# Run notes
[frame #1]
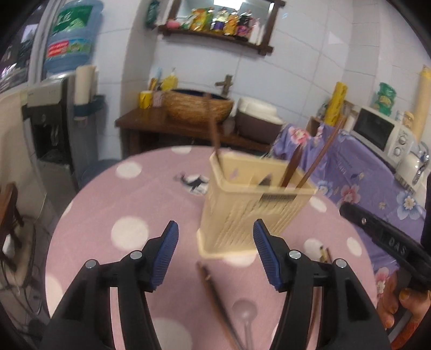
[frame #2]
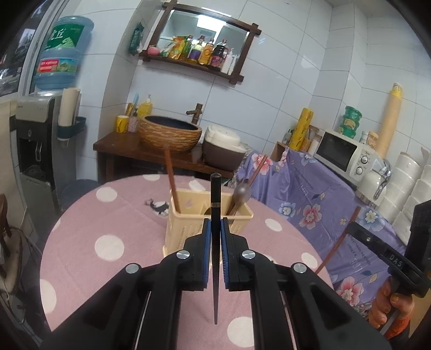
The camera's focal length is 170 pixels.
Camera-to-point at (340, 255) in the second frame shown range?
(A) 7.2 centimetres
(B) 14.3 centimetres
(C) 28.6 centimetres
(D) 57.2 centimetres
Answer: D
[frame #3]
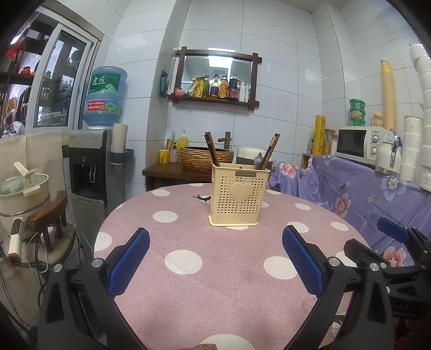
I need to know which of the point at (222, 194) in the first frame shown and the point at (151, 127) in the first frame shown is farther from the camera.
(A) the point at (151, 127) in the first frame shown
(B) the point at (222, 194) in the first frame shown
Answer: A
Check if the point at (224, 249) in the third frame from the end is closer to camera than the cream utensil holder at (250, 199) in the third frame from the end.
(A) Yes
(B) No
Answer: B
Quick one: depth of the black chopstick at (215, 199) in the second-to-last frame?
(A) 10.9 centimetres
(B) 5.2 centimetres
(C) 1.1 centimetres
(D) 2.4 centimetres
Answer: A
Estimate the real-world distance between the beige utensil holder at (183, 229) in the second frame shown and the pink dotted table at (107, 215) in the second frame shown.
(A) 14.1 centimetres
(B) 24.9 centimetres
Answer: B
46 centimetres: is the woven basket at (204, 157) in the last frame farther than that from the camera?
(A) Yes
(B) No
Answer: A
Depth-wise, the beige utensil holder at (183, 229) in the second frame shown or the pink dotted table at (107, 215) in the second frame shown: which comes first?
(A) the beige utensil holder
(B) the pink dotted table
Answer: A
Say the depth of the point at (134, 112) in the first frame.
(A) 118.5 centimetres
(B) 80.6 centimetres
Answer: B
